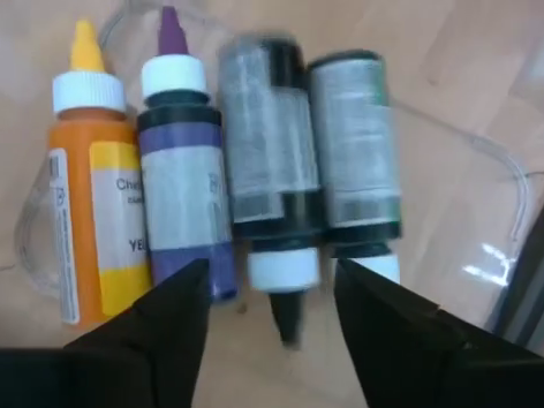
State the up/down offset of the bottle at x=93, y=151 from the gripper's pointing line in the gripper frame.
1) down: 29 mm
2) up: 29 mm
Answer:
2
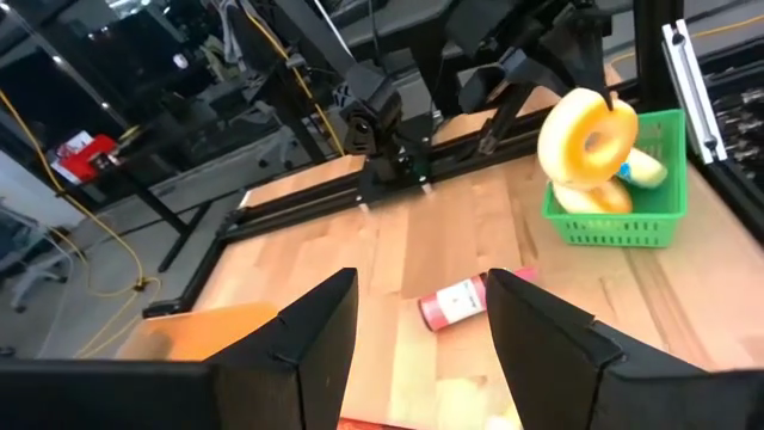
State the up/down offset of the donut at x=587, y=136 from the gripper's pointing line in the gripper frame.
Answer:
up: 14 mm
